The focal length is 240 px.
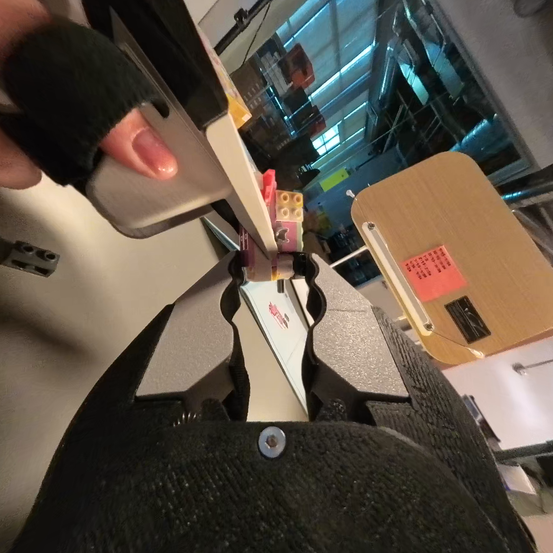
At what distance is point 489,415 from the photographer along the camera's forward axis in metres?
4.062

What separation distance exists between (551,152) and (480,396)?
3.856 meters

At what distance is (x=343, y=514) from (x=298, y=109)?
197.93 inches

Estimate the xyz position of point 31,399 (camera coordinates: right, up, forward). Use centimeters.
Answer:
(-9.5, -4.8, 9.1)

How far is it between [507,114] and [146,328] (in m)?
3.233

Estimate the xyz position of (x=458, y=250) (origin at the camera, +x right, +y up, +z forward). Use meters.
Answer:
(0.311, 0.043, 0.412)

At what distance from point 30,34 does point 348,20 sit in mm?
5532

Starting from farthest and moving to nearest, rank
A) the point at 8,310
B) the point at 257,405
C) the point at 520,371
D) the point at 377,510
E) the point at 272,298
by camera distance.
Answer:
the point at 520,371, the point at 272,298, the point at 257,405, the point at 8,310, the point at 377,510

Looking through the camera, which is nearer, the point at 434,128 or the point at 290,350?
the point at 290,350

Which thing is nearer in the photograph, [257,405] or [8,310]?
[8,310]

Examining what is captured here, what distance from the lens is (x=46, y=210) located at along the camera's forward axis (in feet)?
0.421

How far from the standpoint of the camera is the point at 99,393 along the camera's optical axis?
0.206ft

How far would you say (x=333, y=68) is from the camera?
4.561 m

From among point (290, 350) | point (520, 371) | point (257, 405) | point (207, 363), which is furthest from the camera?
point (520, 371)

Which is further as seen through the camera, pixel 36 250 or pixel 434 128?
pixel 434 128

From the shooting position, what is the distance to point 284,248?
0.130m

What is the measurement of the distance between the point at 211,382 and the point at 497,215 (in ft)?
1.777

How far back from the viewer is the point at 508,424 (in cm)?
401.9

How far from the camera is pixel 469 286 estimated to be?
1.314 ft

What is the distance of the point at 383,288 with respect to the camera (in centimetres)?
388.9

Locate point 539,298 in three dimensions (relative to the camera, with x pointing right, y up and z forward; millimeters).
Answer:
(419, -35, 383)

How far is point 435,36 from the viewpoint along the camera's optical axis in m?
2.788

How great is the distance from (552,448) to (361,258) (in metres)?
3.992
